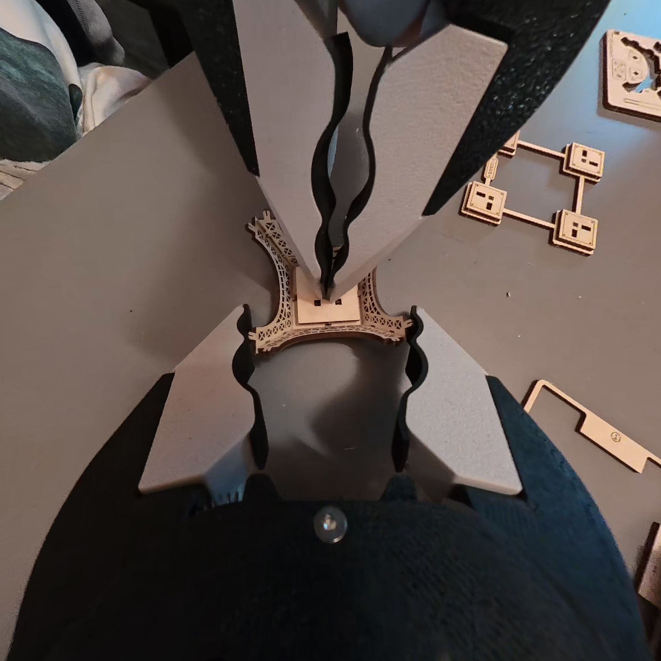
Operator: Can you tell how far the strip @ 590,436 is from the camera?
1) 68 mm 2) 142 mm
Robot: 2
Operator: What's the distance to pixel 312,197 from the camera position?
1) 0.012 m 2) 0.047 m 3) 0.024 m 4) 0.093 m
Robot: 4
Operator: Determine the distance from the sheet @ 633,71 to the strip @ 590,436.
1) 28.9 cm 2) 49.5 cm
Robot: 1
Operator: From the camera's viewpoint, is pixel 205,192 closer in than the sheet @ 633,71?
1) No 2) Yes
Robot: 2
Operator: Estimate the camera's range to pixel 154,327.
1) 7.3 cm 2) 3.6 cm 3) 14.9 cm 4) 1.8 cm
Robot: 3
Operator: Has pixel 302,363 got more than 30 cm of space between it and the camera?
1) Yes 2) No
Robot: 2
